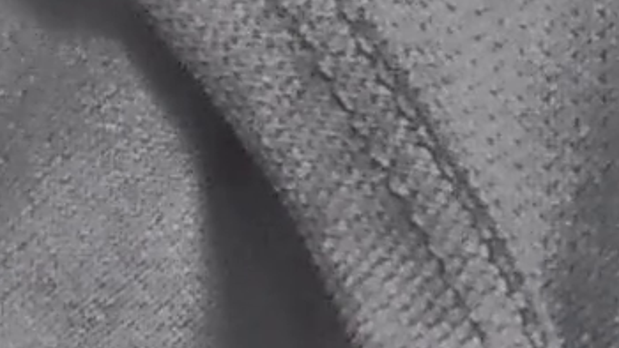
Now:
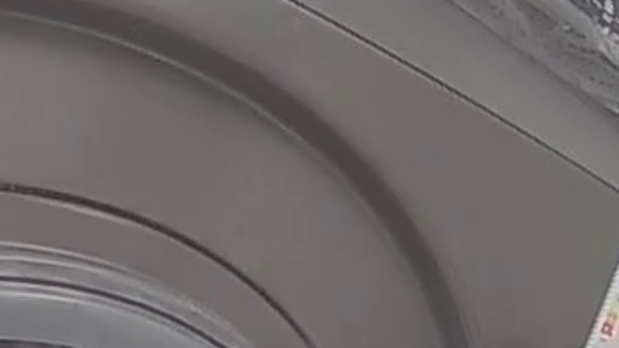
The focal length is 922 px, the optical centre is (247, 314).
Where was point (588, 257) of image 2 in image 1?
out of view
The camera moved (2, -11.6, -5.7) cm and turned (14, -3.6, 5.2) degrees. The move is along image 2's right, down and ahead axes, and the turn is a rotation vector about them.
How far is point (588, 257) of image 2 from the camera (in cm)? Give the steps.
Same point in image 1: out of view, so can't triangulate
Depth by eye ≈ 36.1 cm
